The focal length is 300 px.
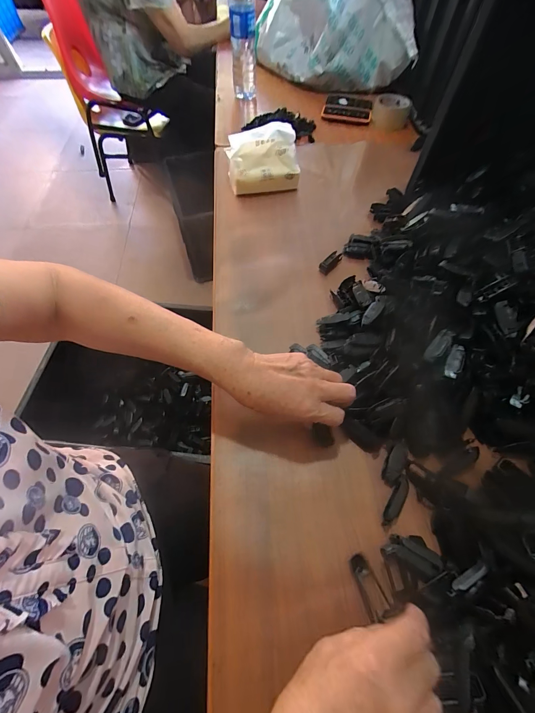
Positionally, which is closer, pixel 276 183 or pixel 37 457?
pixel 37 457

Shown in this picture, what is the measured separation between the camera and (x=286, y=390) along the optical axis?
0.992 feet

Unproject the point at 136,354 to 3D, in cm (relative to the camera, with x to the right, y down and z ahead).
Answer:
(-14.4, -0.2, 33.4)

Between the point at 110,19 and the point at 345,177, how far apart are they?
1.095 metres

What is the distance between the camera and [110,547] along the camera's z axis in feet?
1.019

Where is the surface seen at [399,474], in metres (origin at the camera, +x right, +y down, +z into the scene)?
(0.147, 0.131, 0.336)

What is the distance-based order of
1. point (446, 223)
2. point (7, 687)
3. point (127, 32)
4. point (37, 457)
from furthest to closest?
1. point (127, 32)
2. point (446, 223)
3. point (37, 457)
4. point (7, 687)

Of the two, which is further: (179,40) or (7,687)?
(179,40)

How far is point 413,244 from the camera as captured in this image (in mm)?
498

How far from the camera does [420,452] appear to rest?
14.16 inches

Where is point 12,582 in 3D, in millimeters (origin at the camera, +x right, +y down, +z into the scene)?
(-179, 159, 213)

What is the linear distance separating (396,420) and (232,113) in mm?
948

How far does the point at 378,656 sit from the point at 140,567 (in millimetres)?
265

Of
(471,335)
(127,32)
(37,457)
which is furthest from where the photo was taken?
(127,32)

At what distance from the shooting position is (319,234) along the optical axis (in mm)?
572

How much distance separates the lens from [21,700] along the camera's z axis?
0.204 m

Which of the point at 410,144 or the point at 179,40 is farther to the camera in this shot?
the point at 179,40

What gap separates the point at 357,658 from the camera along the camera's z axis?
21.0cm

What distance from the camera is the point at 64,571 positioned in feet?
0.837

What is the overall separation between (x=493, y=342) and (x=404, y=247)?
0.703 feet

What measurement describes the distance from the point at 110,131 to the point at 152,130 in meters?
0.180

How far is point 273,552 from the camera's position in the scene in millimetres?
308

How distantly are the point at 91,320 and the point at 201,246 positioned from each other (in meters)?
0.915
